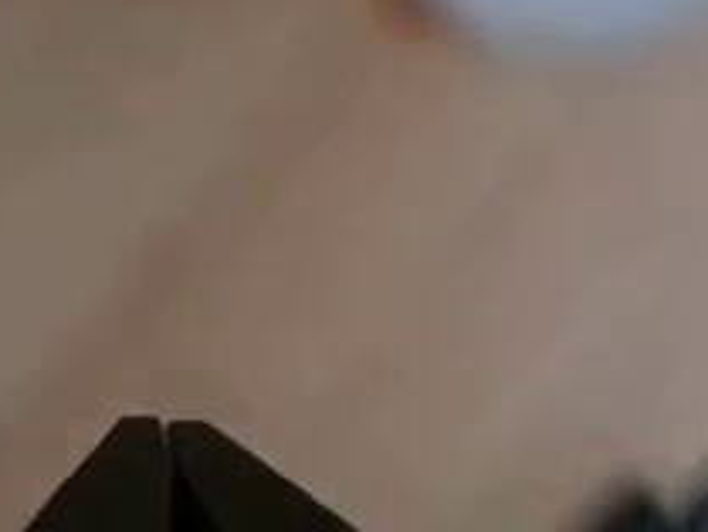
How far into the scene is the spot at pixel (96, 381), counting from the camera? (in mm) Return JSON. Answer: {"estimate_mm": 190}
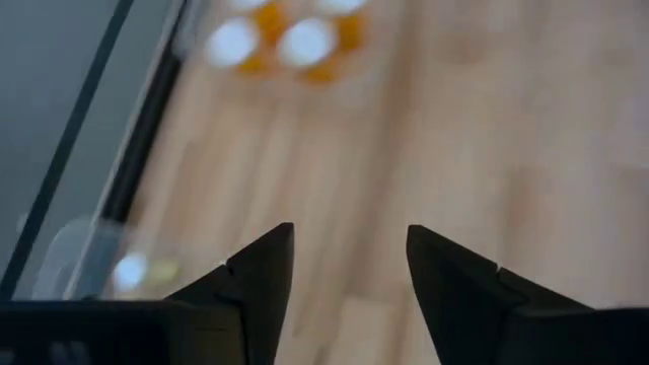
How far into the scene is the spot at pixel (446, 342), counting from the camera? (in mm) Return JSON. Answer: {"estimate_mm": 81}
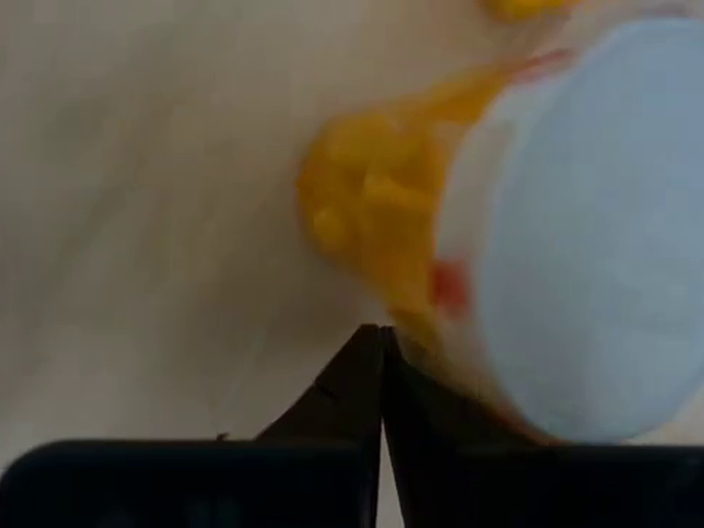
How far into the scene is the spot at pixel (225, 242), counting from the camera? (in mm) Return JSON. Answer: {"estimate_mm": 107}
